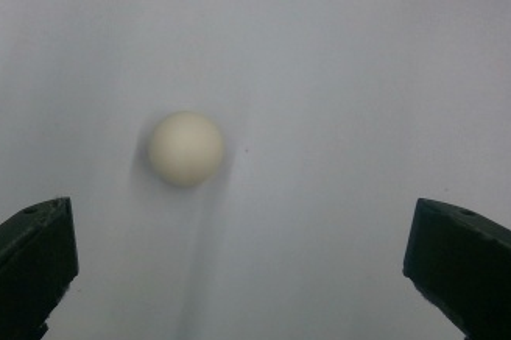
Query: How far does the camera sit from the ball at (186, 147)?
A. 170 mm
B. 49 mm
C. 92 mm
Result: A
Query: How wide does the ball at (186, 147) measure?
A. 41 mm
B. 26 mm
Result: A
